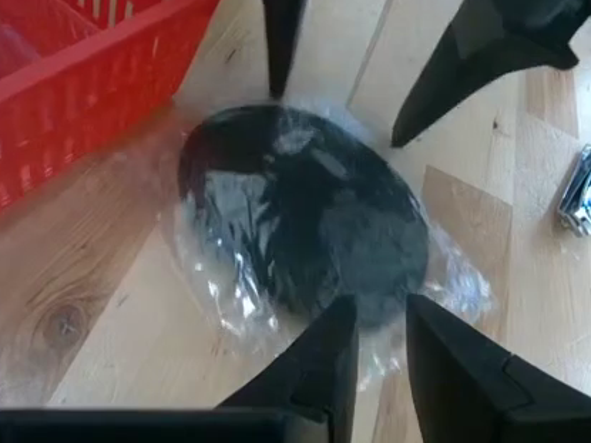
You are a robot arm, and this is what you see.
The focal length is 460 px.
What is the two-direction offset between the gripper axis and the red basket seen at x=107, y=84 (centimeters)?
7.4 to the left, 5.0 up
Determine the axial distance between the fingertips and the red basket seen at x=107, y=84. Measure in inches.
1.2
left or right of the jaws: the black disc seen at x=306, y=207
left
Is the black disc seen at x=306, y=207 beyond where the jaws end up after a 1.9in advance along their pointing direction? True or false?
True.
